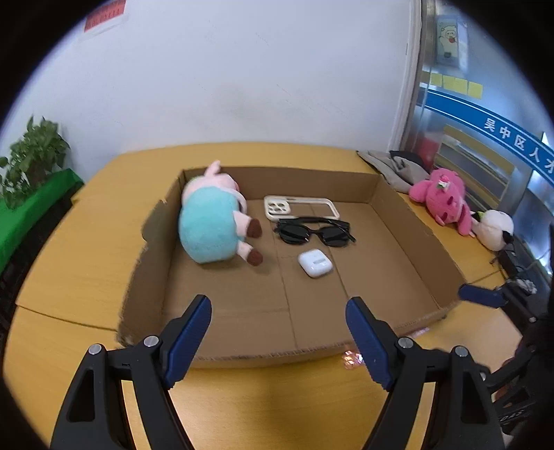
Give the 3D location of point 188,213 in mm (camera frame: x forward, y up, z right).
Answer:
(265, 16, -117)

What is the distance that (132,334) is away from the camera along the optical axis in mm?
152

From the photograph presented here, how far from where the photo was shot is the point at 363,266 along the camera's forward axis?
331 millimetres

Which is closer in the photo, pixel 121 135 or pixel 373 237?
pixel 373 237

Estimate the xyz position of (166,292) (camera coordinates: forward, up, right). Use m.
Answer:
(0.257, -0.092, -0.153)

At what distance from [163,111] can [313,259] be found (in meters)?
0.801

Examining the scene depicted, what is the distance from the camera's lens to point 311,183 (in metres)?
0.466

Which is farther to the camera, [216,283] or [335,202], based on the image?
[335,202]

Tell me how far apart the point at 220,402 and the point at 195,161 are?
66.0 centimetres

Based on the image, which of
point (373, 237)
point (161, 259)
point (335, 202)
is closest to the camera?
point (161, 259)

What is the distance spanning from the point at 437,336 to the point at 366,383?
0.492 ft

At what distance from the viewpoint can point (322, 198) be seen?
0.483m

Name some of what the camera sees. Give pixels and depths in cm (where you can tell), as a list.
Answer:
- turquoise dress (212, 225): 26.5 cm
- white earbud case (315, 263): 30.3 cm
- cream phone case (297, 207): 44.4 cm
- pink plush toy (443, 196): 45.6 cm
- shallow brown cardboard tray (408, 221): 35.3 cm
- white plush (496, 228)

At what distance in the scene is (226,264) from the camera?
12.23 inches

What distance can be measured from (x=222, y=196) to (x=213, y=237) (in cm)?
6.1

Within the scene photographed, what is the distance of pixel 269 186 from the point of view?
45.0 cm

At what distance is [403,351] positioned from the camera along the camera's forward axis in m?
0.061

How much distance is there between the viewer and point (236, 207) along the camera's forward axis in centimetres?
29.0
